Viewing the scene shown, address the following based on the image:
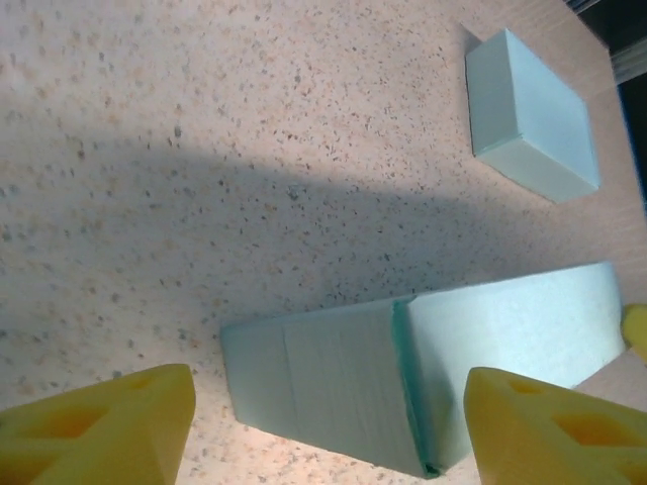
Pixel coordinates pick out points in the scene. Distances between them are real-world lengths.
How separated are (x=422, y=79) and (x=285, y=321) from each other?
250mm

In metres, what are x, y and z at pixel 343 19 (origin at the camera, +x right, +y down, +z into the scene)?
(0.013, -0.151, 0.265)

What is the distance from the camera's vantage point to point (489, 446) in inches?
3.19

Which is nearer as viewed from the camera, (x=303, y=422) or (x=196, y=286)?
(x=303, y=422)

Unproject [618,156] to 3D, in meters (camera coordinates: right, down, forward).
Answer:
(0.445, -0.130, 0.588)

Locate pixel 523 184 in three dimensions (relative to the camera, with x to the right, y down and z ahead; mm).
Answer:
(189, -54, 370)

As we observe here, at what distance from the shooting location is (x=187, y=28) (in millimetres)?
192

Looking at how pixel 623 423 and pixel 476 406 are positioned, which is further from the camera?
pixel 476 406

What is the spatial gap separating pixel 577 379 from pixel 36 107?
0.725 feet

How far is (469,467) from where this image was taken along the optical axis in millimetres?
247

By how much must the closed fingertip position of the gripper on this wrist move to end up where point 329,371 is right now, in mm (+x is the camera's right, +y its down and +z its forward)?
(0, 3, 20)

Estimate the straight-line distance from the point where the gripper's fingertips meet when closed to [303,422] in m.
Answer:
0.041

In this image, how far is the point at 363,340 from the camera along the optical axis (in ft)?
0.333

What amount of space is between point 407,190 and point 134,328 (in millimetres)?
188

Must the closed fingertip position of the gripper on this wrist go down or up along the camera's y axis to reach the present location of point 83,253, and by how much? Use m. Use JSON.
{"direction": "up", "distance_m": 0.030}

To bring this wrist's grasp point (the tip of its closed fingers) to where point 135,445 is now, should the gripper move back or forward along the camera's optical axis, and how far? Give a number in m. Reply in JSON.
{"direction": "back", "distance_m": 0.025}

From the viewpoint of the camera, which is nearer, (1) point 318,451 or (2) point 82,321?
(2) point 82,321

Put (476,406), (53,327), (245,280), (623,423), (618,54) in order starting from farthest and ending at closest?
(618,54)
(245,280)
(53,327)
(476,406)
(623,423)

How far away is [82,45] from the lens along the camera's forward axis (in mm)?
161

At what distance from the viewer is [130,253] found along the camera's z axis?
155 mm

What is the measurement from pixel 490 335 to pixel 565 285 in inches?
2.31

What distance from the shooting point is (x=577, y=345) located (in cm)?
14.3

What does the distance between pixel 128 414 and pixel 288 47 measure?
218mm

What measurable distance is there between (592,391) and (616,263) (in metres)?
0.194

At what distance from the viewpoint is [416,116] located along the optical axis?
11.50 inches

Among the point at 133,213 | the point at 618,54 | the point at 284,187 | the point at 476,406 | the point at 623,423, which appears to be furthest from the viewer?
the point at 618,54

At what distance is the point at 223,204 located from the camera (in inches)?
7.24
